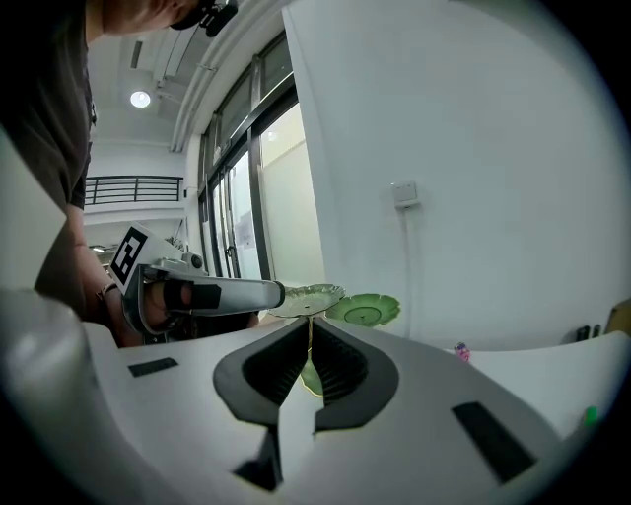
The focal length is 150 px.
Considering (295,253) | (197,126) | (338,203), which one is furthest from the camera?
(197,126)

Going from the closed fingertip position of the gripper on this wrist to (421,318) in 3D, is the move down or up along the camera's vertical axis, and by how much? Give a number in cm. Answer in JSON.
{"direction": "down", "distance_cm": 21.3}

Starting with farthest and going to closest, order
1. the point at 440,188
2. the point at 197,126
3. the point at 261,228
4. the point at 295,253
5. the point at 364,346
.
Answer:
the point at 197,126, the point at 261,228, the point at 295,253, the point at 440,188, the point at 364,346

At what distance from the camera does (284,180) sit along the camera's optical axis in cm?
128.8

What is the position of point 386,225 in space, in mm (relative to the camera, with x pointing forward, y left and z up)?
(509, -279, 79)

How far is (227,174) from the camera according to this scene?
6.488 feet

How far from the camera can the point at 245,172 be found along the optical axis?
1674 millimetres

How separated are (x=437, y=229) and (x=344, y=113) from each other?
2.038 ft

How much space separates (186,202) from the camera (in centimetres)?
289.9

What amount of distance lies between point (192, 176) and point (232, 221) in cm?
258.2

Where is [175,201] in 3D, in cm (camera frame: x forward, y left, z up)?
(323.9, 382.5, 127.9)

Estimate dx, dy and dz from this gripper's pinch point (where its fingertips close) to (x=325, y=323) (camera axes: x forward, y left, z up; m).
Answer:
(-0.012, -0.017, 0.001)

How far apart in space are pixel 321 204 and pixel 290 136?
3.387 feet

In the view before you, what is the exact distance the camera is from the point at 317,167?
63.9cm

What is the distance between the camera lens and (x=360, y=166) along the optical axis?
0.537 metres

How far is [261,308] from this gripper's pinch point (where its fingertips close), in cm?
4.0

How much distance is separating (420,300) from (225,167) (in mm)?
2696

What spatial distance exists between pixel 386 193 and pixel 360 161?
0.574ft

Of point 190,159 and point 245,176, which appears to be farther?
point 190,159

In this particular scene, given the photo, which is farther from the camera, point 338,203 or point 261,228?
point 261,228

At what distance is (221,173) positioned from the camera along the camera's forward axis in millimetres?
2074

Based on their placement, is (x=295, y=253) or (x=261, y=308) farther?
(x=295, y=253)

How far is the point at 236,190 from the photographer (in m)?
1.860

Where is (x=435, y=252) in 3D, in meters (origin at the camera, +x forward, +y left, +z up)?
(0.415, -0.417, -0.021)

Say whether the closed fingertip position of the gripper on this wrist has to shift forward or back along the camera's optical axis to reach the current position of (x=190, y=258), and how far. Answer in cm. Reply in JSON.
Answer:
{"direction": "forward", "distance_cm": 4.8}

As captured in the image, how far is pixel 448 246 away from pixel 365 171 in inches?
15.93

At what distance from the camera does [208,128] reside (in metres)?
2.848
